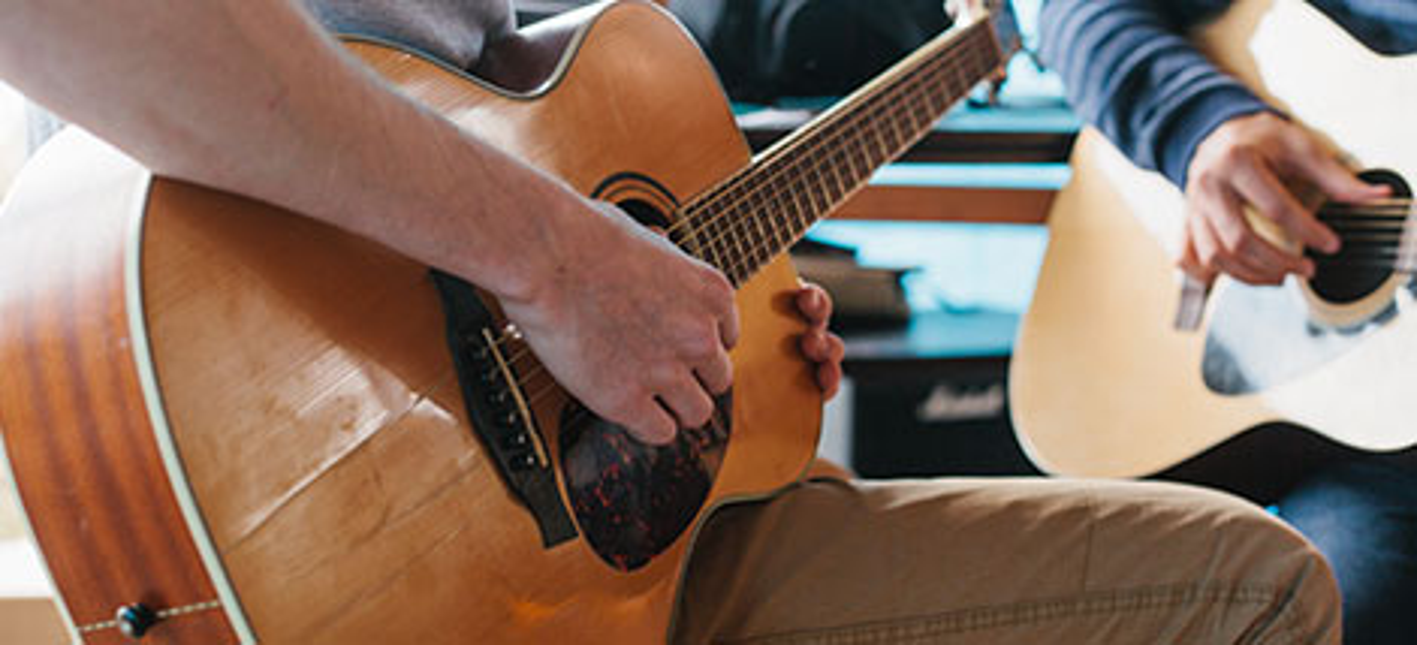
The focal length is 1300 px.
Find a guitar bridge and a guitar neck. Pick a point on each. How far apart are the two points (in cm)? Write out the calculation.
Guitar bridge: at (501, 408), depth: about 67.9 cm
Guitar neck: at (833, 155), depth: about 95.6 cm
Offset in the image plane: about 26.1 cm
Depth offset = 95.6 - 67.9 = 27.7 cm
Total distance = sqrt(offset in the image plane^2 + depth offset^2) = sqrt(26.1^2 + 27.7^2) = 38.1 cm
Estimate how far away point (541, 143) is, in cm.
76.4
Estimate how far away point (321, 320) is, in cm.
61.8
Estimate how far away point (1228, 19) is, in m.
1.26
